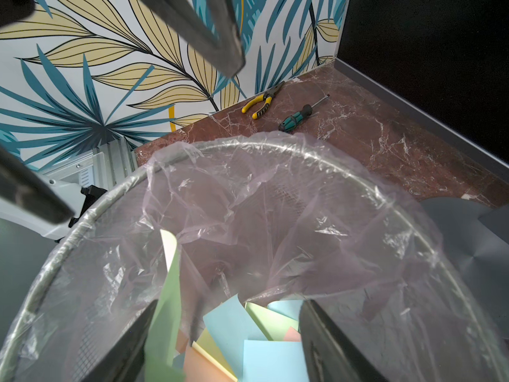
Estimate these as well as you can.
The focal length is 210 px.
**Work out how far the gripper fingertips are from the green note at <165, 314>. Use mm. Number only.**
29

